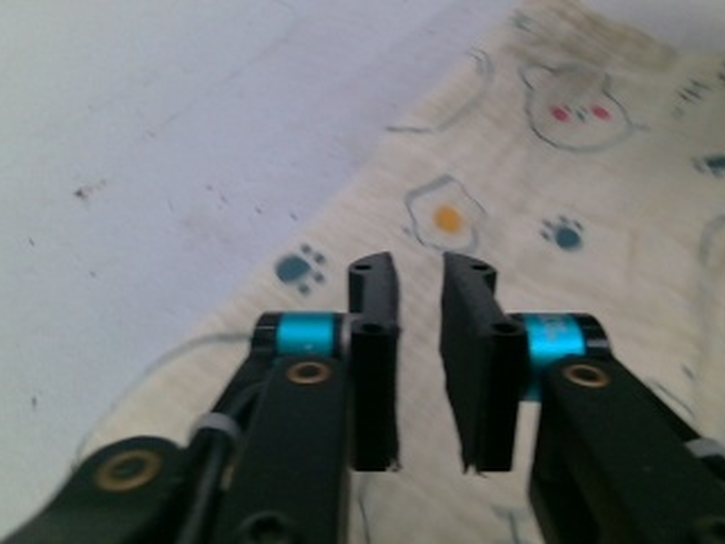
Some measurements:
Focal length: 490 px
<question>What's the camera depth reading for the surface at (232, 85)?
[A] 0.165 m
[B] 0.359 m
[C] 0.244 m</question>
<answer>[C]</answer>
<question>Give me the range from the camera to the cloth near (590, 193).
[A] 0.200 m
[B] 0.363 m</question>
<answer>[A]</answer>
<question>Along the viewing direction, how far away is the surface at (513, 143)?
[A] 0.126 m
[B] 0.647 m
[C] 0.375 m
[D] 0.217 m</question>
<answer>[D]</answer>
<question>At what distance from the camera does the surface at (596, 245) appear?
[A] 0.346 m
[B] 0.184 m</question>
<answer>[B]</answer>
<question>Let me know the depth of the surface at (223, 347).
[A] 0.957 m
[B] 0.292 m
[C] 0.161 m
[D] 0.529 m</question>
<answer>[C]</answer>
